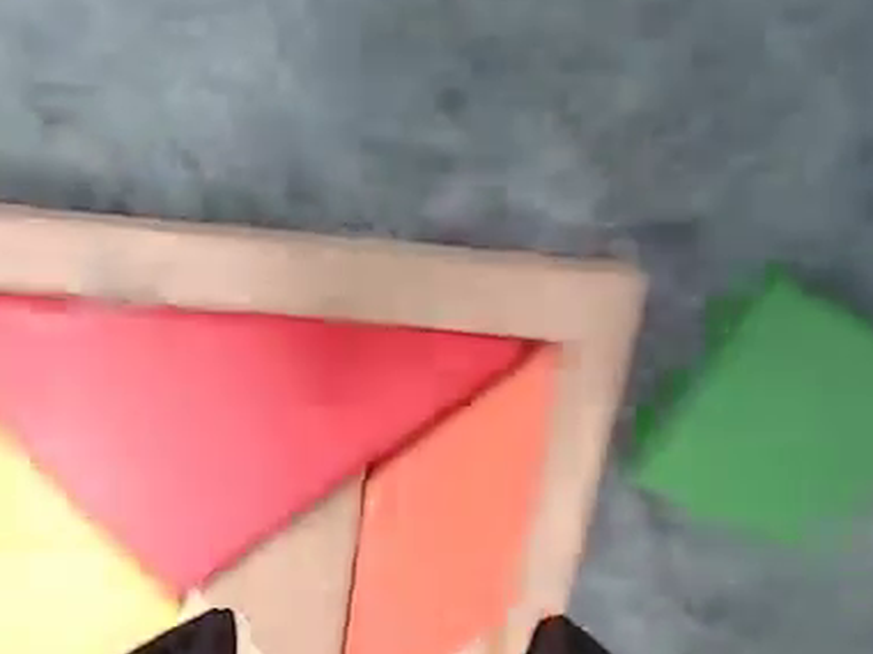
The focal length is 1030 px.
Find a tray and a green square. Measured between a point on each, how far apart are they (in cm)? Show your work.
Tray: pixel (198, 251), depth ≈ 14.4 cm
Green square: pixel (793, 411), depth ≈ 14.8 cm
Gap across the image ≈ 8.7 cm
Depth gap = 14.8 − 14.4 = 0.4 cm
Distance = √(gap across the image² + depth gap²) = √(8.7² + 0.4²) = 8.7 cm
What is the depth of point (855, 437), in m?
0.149
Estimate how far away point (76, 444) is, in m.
0.157
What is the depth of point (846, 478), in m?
0.152
